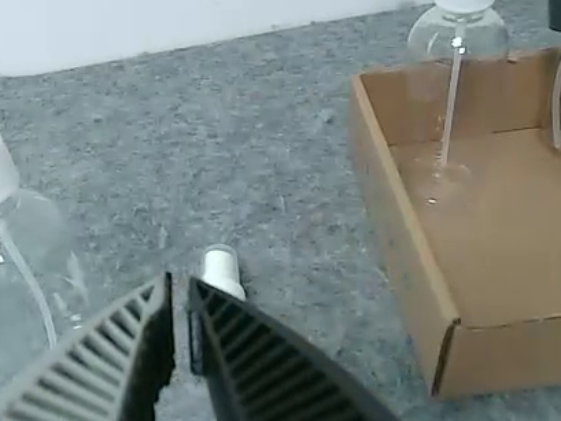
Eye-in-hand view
**Question:** distance camera point (x=405, y=262)
**Answer:** About 32.6 cm.

**Question:** Judging by depth only, is point (x=498, y=414) nearer to the viewer than point (x=237, y=338)?
**Answer:** Nope.

**Question:** How far away from the viewer does point (x=213, y=225) sit?
**Answer:** About 41.9 cm.

**Question:** How distant is point (x=405, y=262) from point (x=498, y=414)?
**Answer:** About 8.2 cm.

**Question:** How far does point (x=213, y=225) sit from point (x=519, y=247)?
**Answer:** About 19.3 cm.

**Question:** Point (x=519, y=247): less than 27 cm from camera?
**Answer:** Nope.

